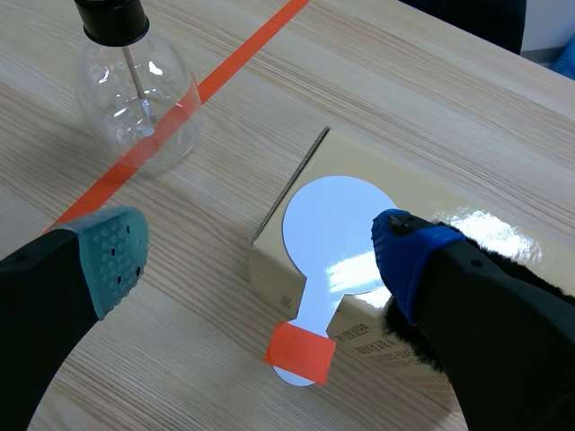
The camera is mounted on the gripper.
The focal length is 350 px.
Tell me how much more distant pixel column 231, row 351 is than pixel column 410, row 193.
2 inches.
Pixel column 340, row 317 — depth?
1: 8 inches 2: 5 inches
1
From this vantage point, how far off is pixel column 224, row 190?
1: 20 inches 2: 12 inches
2
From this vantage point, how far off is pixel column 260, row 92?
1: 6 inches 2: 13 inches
2
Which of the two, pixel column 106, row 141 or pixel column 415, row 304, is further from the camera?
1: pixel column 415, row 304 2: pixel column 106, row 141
2
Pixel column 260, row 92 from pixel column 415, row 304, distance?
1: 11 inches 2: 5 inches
1
